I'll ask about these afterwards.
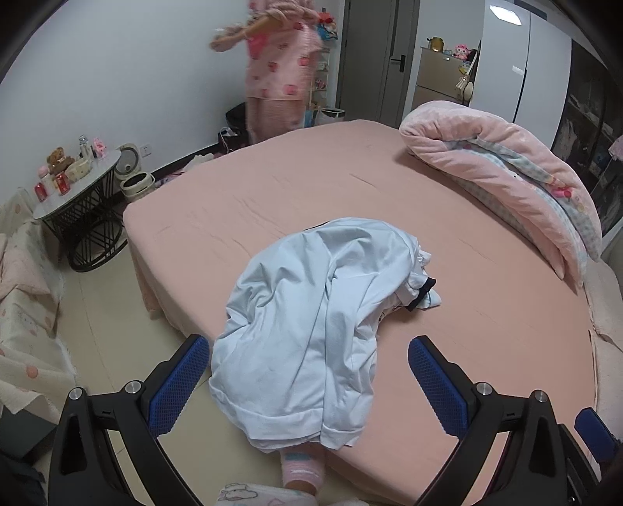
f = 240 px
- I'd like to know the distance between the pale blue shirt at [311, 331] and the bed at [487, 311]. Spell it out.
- Sixteen inches.
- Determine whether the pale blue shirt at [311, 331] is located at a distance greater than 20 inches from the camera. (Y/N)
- N.
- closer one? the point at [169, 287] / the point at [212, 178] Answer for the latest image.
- The point at [169, 287].
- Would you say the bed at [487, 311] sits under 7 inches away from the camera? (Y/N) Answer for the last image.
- N.
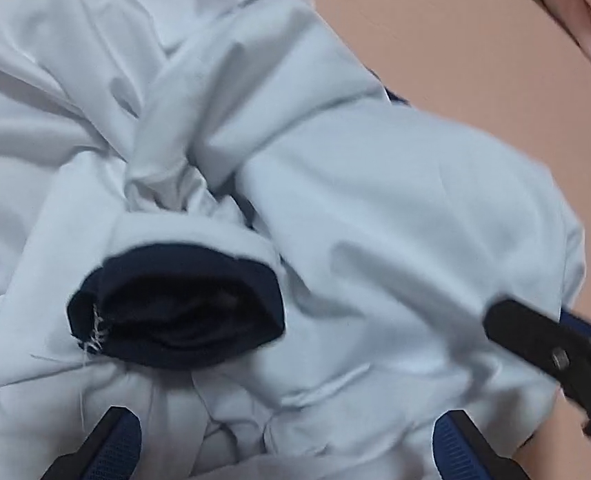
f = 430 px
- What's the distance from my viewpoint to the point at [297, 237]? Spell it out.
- Six inches.
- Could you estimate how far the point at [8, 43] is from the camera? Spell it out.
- Five inches.
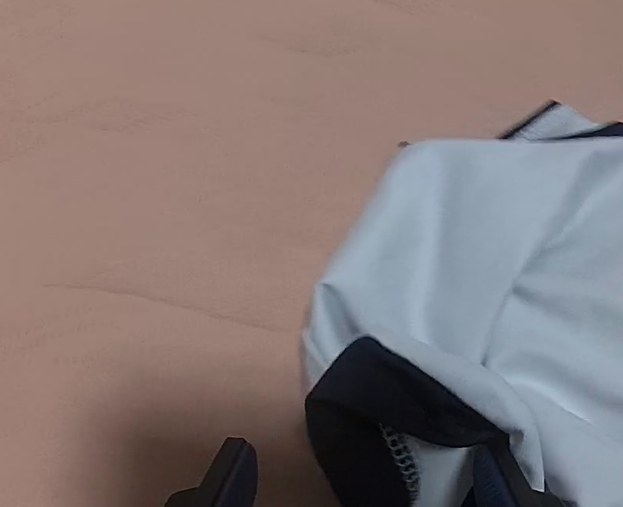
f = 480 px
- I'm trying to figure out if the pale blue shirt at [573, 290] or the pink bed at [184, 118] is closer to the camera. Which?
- The pale blue shirt.
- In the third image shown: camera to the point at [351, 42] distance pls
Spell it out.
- Eight inches.
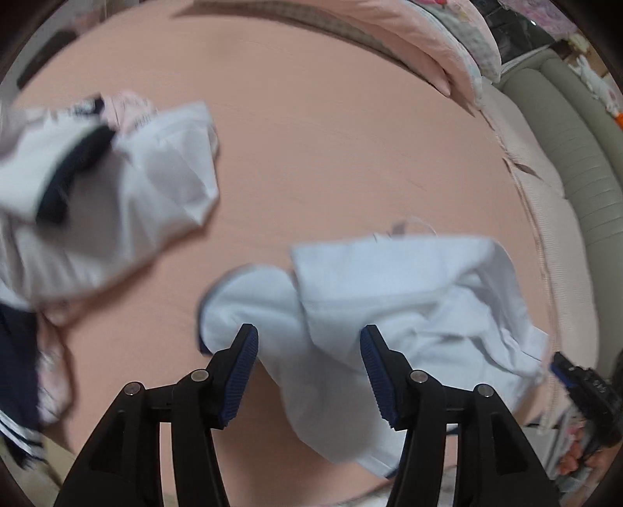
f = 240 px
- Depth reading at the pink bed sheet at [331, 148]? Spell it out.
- Nine inches.
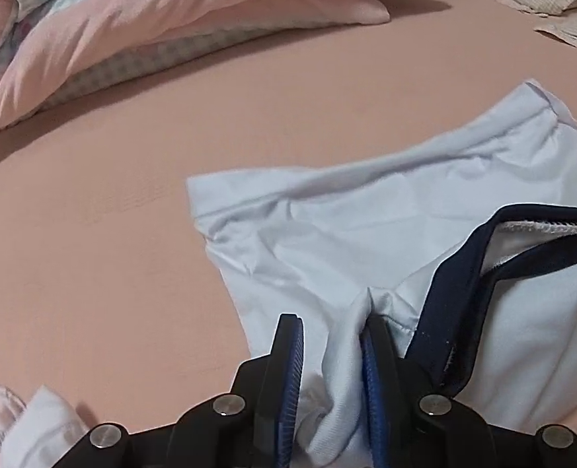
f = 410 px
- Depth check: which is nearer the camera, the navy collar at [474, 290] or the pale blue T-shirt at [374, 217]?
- The navy collar.
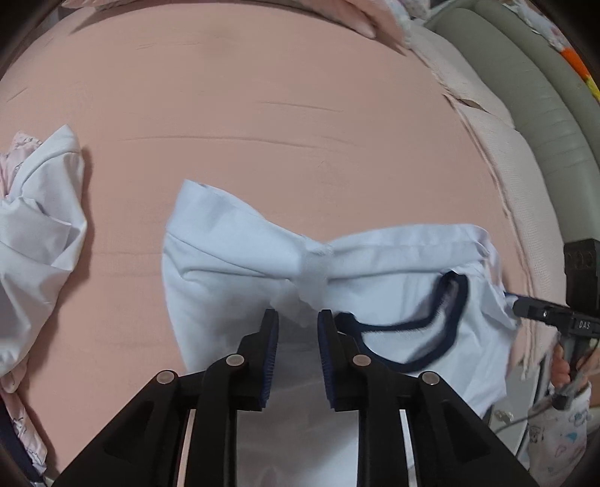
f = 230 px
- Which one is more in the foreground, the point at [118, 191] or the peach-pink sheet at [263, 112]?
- The point at [118, 191].
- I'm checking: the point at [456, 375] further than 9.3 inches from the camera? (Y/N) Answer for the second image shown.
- N.
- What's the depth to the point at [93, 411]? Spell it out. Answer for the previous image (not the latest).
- Ten inches.
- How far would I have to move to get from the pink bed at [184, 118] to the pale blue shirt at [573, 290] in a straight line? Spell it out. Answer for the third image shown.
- Six inches.
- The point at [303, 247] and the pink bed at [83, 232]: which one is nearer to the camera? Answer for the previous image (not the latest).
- The point at [303, 247].
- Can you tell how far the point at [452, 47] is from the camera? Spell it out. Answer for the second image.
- Fifteen inches.
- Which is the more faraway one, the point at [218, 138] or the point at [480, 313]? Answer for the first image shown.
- The point at [218, 138].
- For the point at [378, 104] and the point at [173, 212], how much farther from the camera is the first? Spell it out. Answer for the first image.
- Sixty-eight inches.
